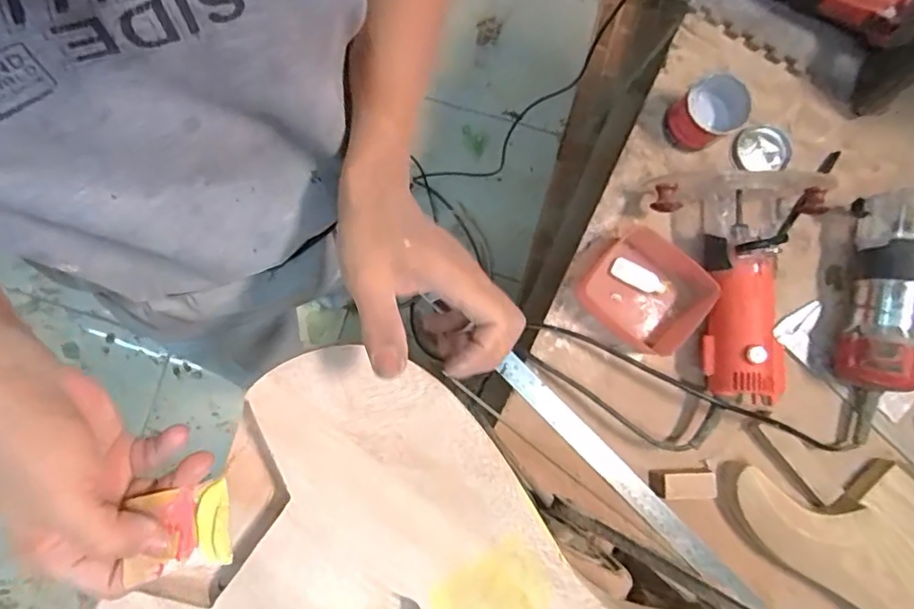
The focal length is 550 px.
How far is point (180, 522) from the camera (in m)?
0.29
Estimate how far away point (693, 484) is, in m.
0.63
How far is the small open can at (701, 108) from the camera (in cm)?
66.6
